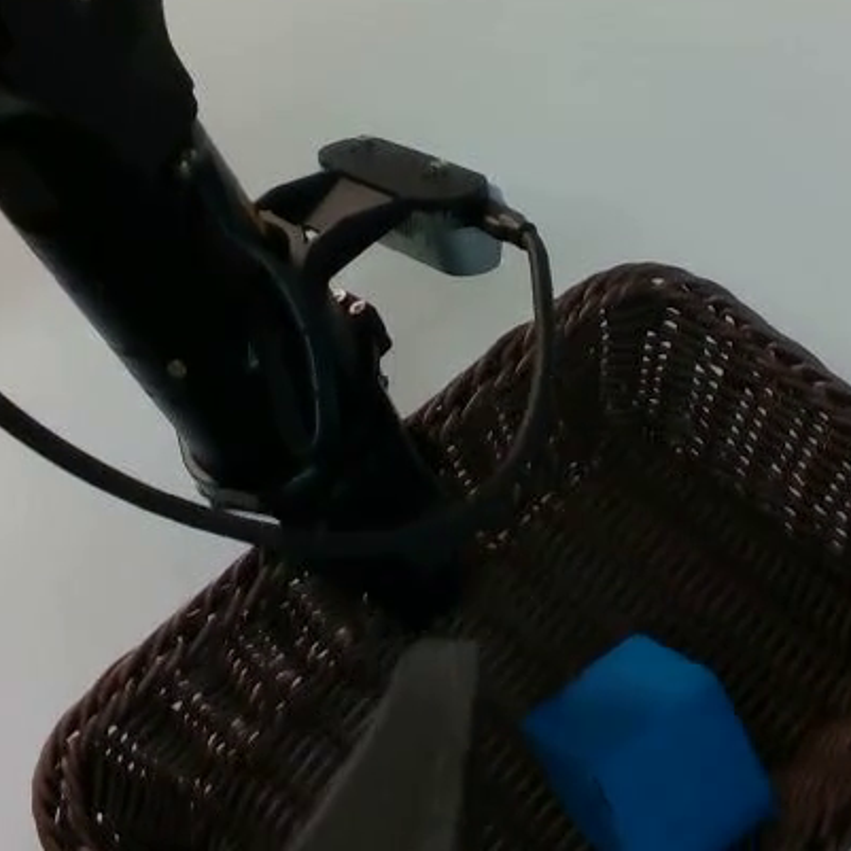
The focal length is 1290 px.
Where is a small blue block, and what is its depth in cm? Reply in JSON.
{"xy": [644, 750], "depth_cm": 39.6}
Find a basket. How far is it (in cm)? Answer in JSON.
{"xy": [733, 510], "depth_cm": 49.6}
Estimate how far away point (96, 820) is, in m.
0.393
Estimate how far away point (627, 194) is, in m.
0.591
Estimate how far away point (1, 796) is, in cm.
45.9
